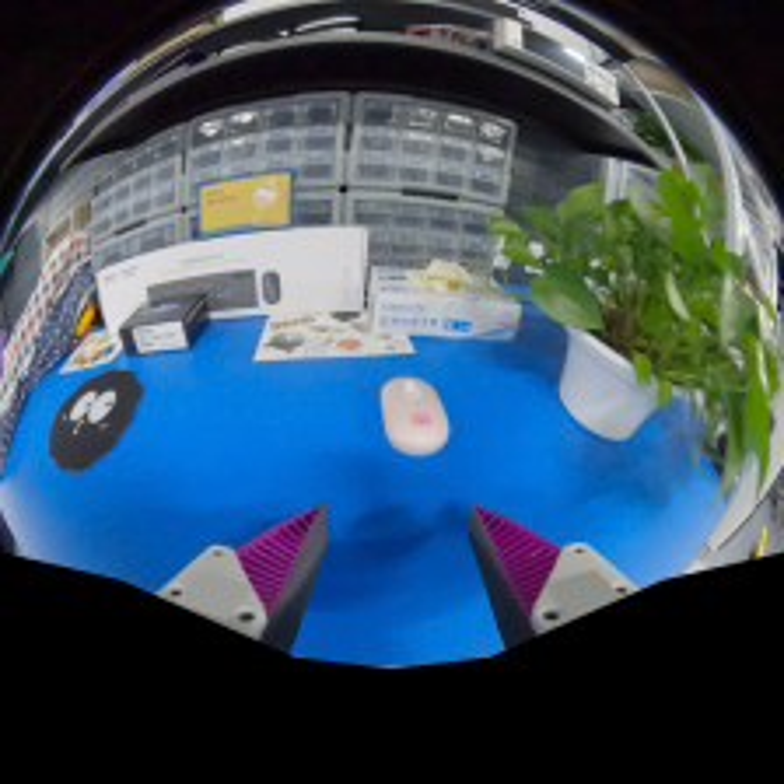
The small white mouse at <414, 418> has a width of 5.3 cm.
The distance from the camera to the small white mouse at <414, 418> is 26.2 cm.
